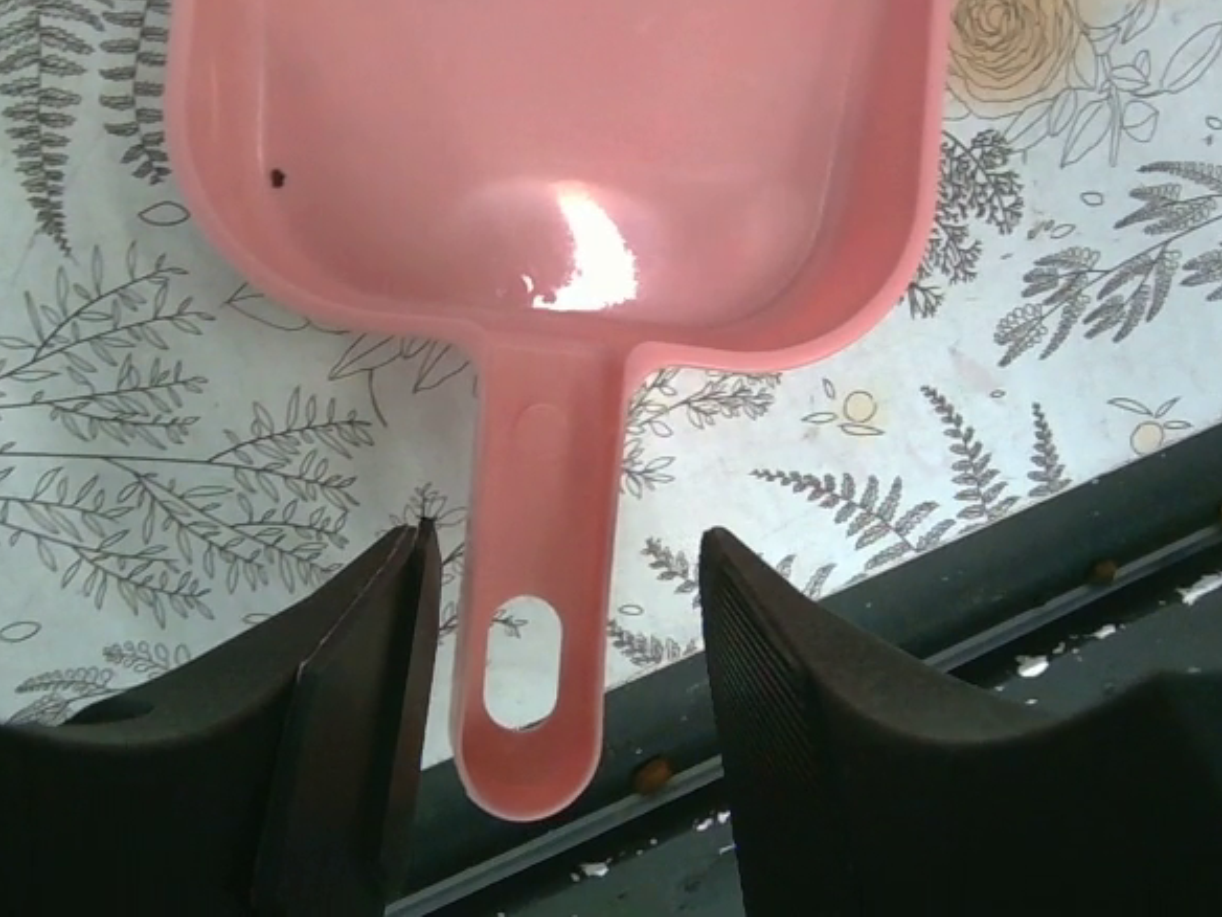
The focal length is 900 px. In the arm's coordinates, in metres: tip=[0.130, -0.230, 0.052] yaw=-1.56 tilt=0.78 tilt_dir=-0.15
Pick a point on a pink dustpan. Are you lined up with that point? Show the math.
Pink dustpan: pixel (557, 130)
Where the gripper would land if lowered straight down: (559, 529)
Offset right in the picture: about 0.005 m
Offset up in the picture: about 0.075 m
Picture right, in the arm's axes = (cos(yaw), sin(yaw)) = (cos(-1.56), sin(-1.56)) = (0.011, -1.000)
Picture up, in the arm's axes = (-sin(yaw), cos(yaw)) = (1.000, 0.011)
Move = offset right * picture right + offset up * picture up = 0.005 * (0.011, -1.000) + 0.075 * (1.000, 0.011) = (0.075, -0.004) m
Goal = tip + move = (0.130, -0.230) + (0.075, -0.004) = (0.205, -0.234) m
Length of the move = sqrt(0.075^2 + (-0.004)^2) = 0.075 m
Lined up (within 0.02 m)? 0.075 >= 0.02, so no
